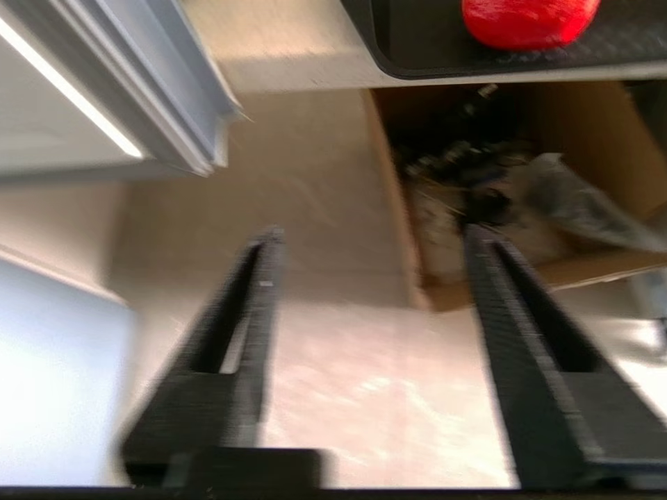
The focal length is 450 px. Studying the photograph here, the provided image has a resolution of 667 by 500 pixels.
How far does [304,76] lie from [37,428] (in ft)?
3.012

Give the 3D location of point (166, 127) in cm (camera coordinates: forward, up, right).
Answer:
(34.3, 9.4, -12.8)

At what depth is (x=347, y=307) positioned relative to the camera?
1.178 metres

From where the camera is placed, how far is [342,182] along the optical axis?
4.305ft

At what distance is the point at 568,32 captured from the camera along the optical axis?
25.6 cm

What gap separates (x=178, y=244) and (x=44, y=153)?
98.9 centimetres

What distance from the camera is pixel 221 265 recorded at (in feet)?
4.152

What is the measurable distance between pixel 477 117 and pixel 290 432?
0.977 m

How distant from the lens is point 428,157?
1.266m

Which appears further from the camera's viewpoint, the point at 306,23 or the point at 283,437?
the point at 283,437

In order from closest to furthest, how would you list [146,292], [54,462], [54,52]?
1. [54,52]
2. [54,462]
3. [146,292]

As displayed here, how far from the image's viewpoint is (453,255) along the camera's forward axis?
1.151 metres

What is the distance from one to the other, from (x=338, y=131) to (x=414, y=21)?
108.8cm

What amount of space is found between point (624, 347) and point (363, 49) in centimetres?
99.8

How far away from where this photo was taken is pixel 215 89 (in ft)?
1.258

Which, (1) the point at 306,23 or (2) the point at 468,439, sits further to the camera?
(2) the point at 468,439

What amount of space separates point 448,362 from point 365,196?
50.4 centimetres

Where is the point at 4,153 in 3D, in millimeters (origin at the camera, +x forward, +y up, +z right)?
(351, 76, -260)

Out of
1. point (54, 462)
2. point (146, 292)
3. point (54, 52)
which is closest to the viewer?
point (54, 52)

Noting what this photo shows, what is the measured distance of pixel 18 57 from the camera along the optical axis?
267mm

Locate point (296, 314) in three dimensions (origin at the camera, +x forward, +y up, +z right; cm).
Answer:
(118.9, -17.0, -10.1)

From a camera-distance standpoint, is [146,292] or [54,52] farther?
[146,292]

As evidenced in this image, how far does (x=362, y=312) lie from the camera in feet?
3.836
